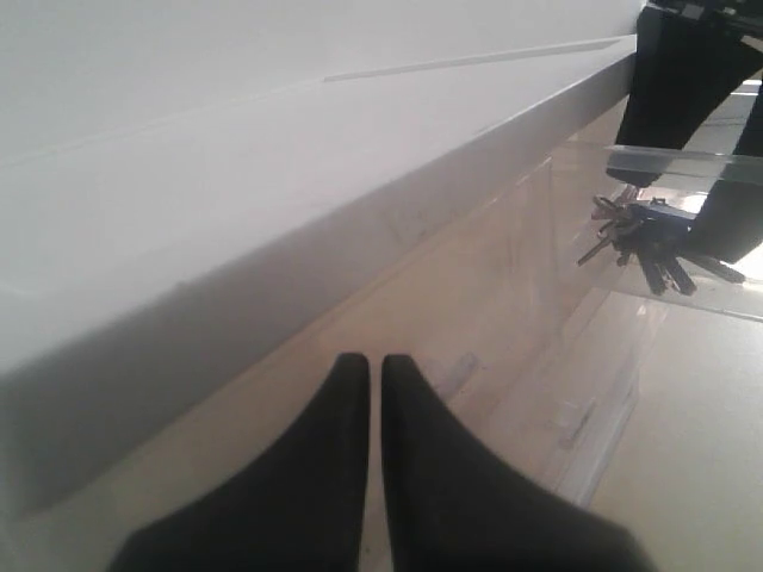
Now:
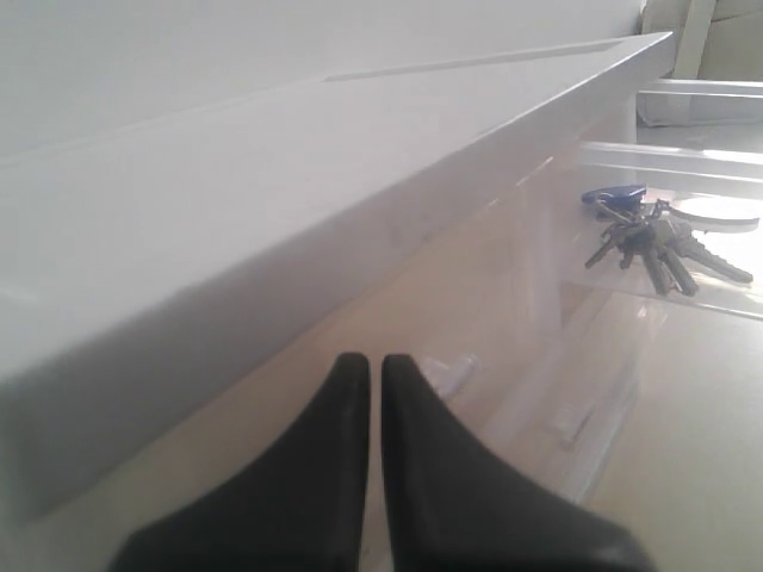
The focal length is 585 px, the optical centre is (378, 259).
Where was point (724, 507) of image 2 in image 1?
[724, 505]
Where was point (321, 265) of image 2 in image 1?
[318, 261]
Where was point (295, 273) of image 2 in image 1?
[292, 269]
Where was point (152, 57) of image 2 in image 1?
[150, 60]
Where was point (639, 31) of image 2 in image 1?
[637, 31]
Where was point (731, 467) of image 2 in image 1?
[731, 466]
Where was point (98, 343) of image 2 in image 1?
[95, 338]
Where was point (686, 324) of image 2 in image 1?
[685, 323]
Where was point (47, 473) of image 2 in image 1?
[44, 467]
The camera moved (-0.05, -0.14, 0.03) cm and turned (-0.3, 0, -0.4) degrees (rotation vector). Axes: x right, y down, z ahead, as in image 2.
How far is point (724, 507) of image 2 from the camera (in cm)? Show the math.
In image 1: (724, 505)
Lens distortion: small
Without the rotation = (724, 505) rotated by (0.3, 0, 0.4) degrees = (722, 504)
Parallax in y = 504 - 507 = -3 px, too small to triangulate
Depth: about 32.0 cm
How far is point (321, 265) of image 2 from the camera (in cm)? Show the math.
In image 1: (318, 261)
Lens distortion: small
Without the rotation = (318, 261) rotated by (0.3, 0, 0.4) degrees = (318, 258)
Parallax in y = 258 - 265 = -7 px, too small to triangulate
Depth: about 11.1 cm
